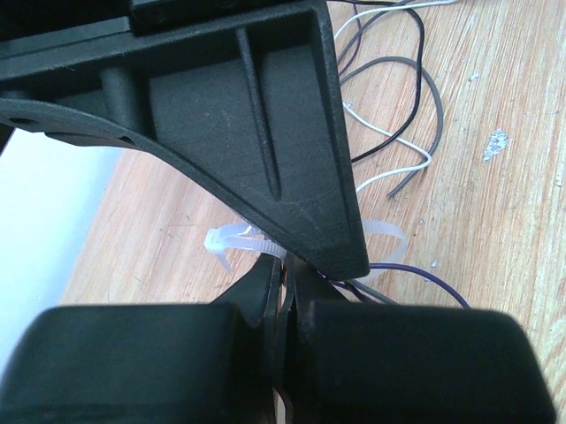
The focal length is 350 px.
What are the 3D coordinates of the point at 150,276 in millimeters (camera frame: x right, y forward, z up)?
(-138, 361, -67)

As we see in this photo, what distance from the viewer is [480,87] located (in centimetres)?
19.1

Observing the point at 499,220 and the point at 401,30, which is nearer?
the point at 499,220

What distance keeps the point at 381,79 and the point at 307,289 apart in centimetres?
19.7

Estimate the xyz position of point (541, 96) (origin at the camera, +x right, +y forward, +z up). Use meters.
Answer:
(0.127, 0.169, 0.057)

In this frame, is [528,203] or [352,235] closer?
[352,235]

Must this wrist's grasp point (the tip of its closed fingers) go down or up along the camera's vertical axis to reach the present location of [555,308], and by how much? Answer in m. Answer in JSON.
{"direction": "down", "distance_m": 0.021}

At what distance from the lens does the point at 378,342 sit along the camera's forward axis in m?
0.032

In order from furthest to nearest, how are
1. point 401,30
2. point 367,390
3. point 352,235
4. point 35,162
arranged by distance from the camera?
1. point 35,162
2. point 401,30
3. point 352,235
4. point 367,390

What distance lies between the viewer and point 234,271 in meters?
0.276

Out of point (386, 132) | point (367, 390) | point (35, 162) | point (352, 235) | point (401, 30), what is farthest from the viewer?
point (35, 162)

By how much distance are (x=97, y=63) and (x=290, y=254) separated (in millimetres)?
80

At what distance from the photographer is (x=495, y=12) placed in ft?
0.654

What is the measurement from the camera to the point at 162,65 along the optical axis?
3.34 inches

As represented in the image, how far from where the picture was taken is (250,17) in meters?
0.078

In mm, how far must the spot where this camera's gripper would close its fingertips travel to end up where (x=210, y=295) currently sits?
156

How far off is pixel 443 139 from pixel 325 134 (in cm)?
12.8

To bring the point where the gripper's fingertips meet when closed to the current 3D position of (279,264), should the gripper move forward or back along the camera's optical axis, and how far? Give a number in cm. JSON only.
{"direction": "back", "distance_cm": 3.6}

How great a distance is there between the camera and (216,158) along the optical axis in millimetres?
94

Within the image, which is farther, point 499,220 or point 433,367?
point 499,220

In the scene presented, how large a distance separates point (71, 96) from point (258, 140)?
50 millimetres

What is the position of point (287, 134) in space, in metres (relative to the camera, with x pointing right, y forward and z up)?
(0.001, 0.094, 0.021)

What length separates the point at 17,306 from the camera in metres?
0.516

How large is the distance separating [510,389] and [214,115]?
84 millimetres

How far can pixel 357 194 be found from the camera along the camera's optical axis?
0.728ft

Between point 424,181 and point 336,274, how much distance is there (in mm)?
118

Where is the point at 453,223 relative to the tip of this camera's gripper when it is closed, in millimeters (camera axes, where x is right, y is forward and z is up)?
(94, 27, 12)
